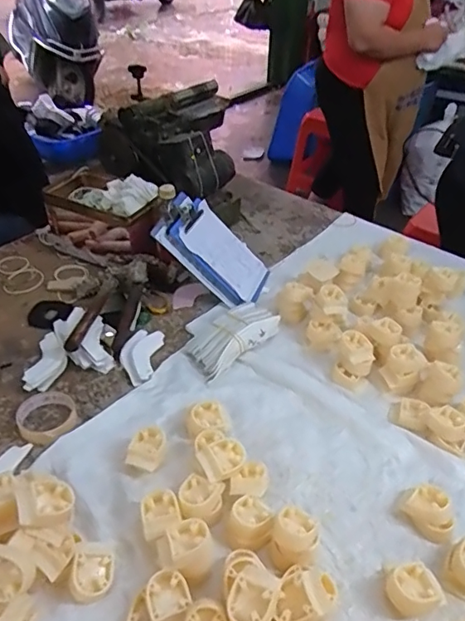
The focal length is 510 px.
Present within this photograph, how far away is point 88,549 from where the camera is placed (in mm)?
607

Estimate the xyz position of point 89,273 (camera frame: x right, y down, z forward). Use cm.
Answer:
(-30.3, -7.8, 108.7)

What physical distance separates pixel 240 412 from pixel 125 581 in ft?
0.966

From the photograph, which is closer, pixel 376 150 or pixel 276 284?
pixel 276 284

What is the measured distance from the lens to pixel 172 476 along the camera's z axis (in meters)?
0.733

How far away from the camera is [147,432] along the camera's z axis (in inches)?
29.22

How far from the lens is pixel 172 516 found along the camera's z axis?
63.3 centimetres

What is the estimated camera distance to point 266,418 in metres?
0.811

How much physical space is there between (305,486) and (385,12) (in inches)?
71.29

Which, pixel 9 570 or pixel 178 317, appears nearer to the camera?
pixel 9 570

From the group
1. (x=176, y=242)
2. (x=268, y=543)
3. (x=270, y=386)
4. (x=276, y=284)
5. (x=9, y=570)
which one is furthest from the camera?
(x=276, y=284)

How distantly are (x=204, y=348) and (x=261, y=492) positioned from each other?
0.289 m

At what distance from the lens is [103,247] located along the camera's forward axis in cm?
107.9

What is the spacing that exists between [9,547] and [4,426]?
0.871ft

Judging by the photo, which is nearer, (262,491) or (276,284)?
(262,491)

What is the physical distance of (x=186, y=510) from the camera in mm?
644

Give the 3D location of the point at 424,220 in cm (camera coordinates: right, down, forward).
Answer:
(69.0, -32.3, 183.9)

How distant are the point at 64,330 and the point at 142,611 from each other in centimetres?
50.7

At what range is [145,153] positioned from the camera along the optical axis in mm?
1198

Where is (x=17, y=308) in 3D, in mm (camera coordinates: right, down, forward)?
(-422, -4, 1015)

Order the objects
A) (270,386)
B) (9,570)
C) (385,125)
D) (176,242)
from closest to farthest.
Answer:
(9,570) < (270,386) < (176,242) < (385,125)

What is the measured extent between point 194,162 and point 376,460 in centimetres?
74.2

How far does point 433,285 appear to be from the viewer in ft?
3.369
